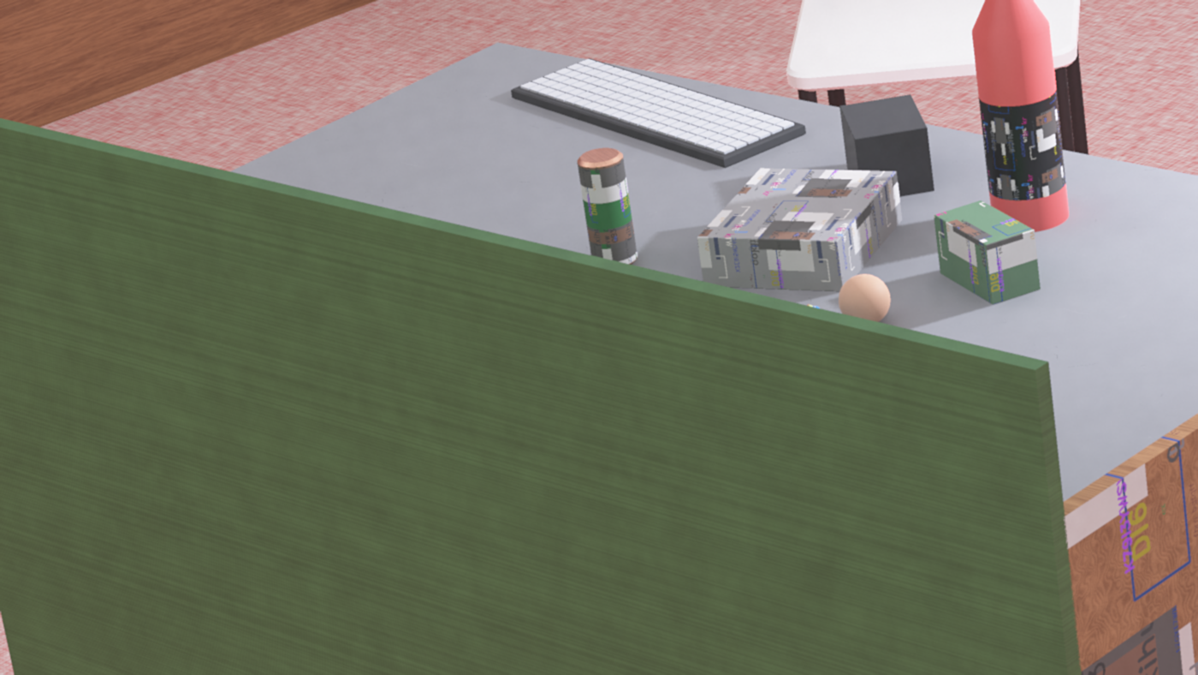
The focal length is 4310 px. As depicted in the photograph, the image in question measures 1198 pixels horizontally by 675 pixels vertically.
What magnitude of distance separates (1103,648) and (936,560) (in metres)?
0.178

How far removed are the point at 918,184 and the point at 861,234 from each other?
0.692ft

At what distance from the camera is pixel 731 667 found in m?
4.385

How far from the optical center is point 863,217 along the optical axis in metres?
4.878

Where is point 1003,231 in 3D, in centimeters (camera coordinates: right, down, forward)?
(44.4, -11.6, 473.5)

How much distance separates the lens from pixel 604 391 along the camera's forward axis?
4.356 metres

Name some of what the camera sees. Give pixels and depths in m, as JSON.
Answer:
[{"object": "box", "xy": [800, 229], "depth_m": 4.850}, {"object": "keyboard", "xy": [659, 112], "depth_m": 5.381}]

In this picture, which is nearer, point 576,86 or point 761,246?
point 761,246

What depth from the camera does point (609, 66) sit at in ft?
18.244

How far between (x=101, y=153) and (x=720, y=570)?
92.9 cm

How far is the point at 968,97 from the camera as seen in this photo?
25.071ft

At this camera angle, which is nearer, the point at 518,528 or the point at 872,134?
the point at 518,528

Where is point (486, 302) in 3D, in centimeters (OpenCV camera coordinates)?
(-11.6, -3.6, 443.2)

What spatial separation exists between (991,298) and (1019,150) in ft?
0.722

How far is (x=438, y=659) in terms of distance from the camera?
4727mm

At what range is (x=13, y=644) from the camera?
5327mm

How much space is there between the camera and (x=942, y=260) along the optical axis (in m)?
4.820

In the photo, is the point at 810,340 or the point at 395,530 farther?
the point at 395,530
